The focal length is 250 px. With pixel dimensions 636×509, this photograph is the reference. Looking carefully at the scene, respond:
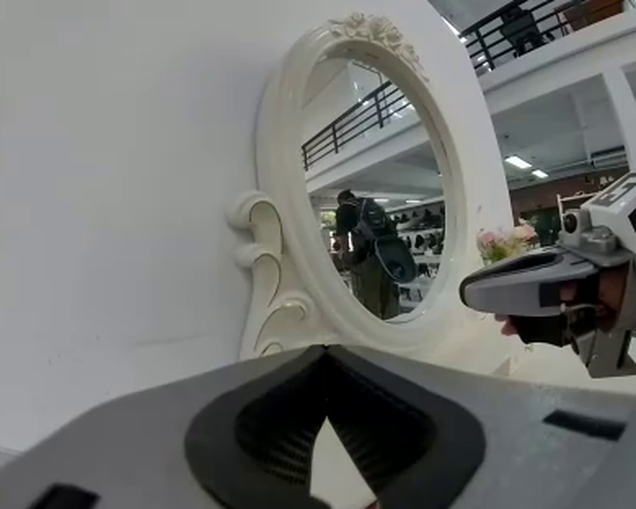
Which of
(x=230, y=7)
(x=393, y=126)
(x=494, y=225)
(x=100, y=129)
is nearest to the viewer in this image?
(x=100, y=129)

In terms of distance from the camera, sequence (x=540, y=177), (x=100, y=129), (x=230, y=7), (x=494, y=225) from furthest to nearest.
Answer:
(x=540, y=177), (x=494, y=225), (x=230, y=7), (x=100, y=129)

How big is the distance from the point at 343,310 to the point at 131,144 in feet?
1.173

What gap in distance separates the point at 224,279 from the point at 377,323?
0.238 meters

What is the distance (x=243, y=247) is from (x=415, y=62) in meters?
0.589

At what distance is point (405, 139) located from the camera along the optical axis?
52.6 cm

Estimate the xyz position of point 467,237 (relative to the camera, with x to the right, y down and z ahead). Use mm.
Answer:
(368, -36, 553)

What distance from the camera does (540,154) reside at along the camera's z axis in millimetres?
3624

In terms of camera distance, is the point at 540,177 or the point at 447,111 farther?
the point at 540,177

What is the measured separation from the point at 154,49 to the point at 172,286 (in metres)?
0.336

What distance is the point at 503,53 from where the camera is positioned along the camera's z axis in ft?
6.579

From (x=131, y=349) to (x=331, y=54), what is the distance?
56.5cm

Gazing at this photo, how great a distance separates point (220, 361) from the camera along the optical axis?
30.2 cm

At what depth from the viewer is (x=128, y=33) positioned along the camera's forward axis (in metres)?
0.219

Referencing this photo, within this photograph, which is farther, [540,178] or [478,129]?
[540,178]

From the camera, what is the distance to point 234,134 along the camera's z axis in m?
0.315

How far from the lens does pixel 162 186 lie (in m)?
0.270

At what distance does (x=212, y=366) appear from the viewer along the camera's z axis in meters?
0.297

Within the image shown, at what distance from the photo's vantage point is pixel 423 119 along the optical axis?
566 mm

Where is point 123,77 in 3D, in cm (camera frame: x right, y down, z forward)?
(-26.5, -23.0, 22.9)

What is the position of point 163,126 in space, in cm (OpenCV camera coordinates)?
(-20.4, -16.4, 26.6)

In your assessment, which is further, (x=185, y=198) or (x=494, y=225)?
(x=494, y=225)

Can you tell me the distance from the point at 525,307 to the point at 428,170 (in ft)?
1.648
